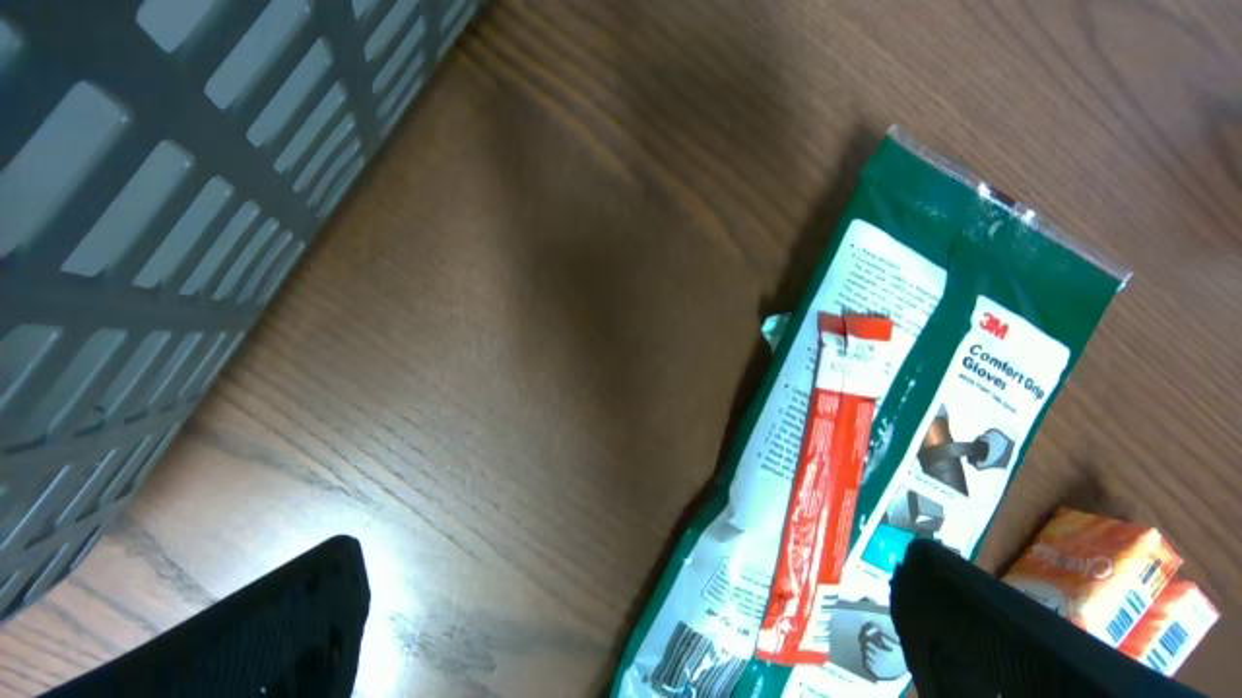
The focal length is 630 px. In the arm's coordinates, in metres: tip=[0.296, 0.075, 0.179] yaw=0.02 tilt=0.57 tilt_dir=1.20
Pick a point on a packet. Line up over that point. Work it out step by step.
Packet: at (1178, 619)
Spot straight below the gripper: (520, 453)
Offset right in the image ≈ 0.295 m
Offset up in the image ≈ -0.074 m
Image right, in the arm's axes = (cos(yaw), sin(yaw)) = (cos(0.02), sin(0.02)) = (1.000, 0.020)
Image up, in the arm's axes = (-sin(yaw), cos(yaw)) = (-0.020, 1.000)
Move = offset right × image right + offset up × image up = 0.295 × (1.000, 0.020) + (-0.074) × (-0.020, 1.000) = (0.296, -0.068) m
Target = tip + move = (0.296, 0.075) + (0.296, -0.068) = (0.592, 0.007) m
Length of the move = √(0.296² + (-0.068)²) = 0.304 m
Lined up to begin with (within 0.02 m)? 0.304 ≥ 0.02, so no
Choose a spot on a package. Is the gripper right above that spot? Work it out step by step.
Package: at (946, 262)
Spot straight below the gripper: (520, 453)
Offset right in the image ≈ 0.178 m
Offset up in the image ≈ 0.085 m
Image right, in the arm's axes = (cos(yaw), sin(yaw)) = (cos(0.02), sin(0.02)) = (1.000, 0.020)
Image up, in the arm's axes = (-sin(yaw), cos(yaw)) = (-0.020, 1.000)
Move = offset right × image right + offset up × image up = 0.178 × (1.000, 0.020) + 0.085 × (-0.020, 1.000) = (0.176, 0.089) m
Target = tip + move = (0.296, 0.075) + (0.176, 0.089) = (0.472, 0.164) m
Length of the move = √(0.176² + 0.089²) = 0.197 m
Lined up (within 0.02 m)? 0.197 ≥ 0.02, so no
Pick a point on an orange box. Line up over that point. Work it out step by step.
Orange box: at (1097, 565)
Spot straight below the gripper: (520, 453)
Offset right in the image ≈ 0.262 m
Offset up in the image ≈ -0.051 m
Image right, in the arm's axes = (cos(yaw), sin(yaw)) = (cos(0.02), sin(0.02)) = (1.000, 0.020)
Image up, in the arm's axes = (-sin(yaw), cos(yaw)) = (-0.020, 1.000)
Move = offset right × image right + offset up × image up = 0.262 × (1.000, 0.020) + (-0.051) × (-0.020, 1.000) = (0.263, -0.046) m
Target = tip + move = (0.296, 0.075) + (0.263, -0.046) = (0.559, 0.029) m
Length of the move = √(0.263² + (-0.046)²) = 0.267 m
Lined up to begin with (within 0.02 m)? 0.267 ≥ 0.02, so no
